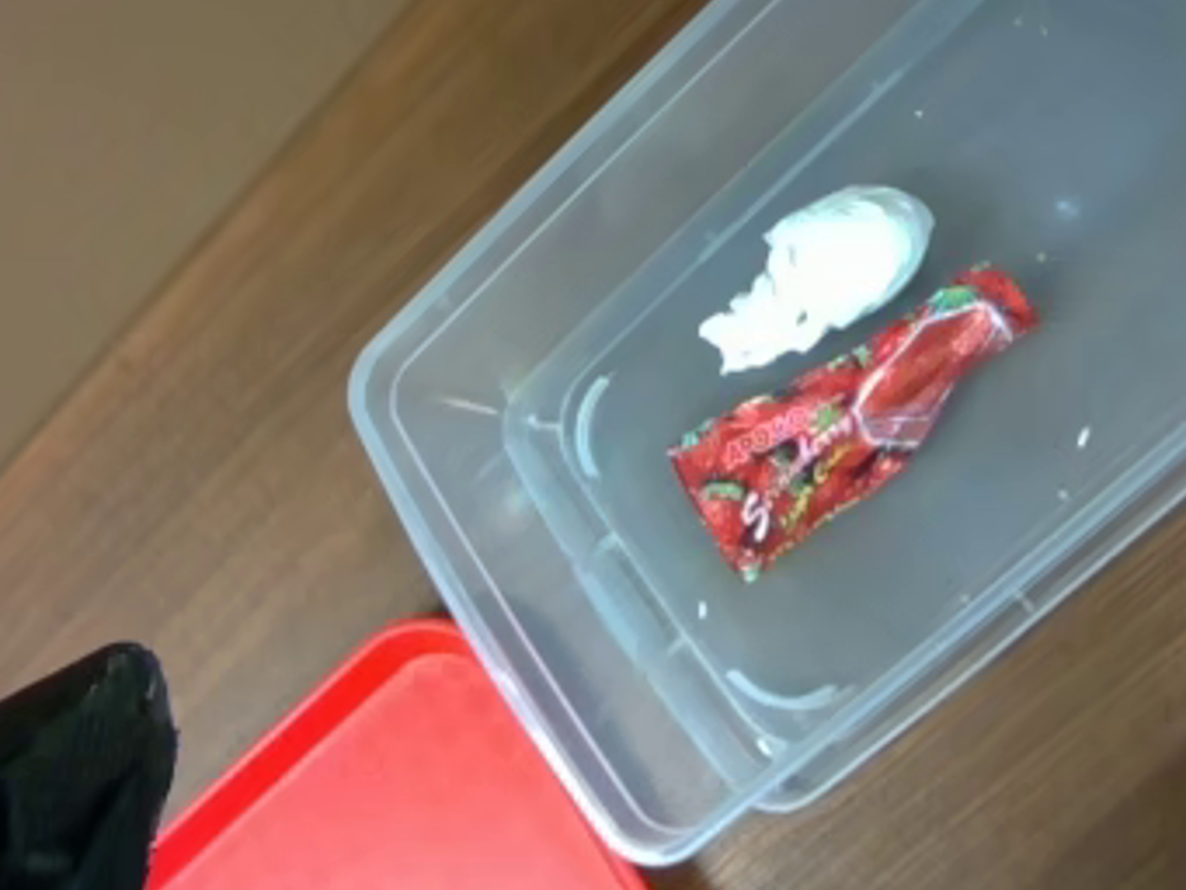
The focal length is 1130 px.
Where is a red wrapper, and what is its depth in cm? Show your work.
Position in the image: (808, 446)
Opposite edges: (703, 517), (1024, 303)
Apparent size = sqrt((1024 - 703)^2 + (517 - 303)^2) = 386 px
True size: about 13.4 cm
Depth = focal length * true size / apparent size = 1130 * 13.4 / 386 = 39.2 cm
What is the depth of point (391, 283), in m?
0.502
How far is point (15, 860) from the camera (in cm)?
7.5
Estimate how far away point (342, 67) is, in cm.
53.2
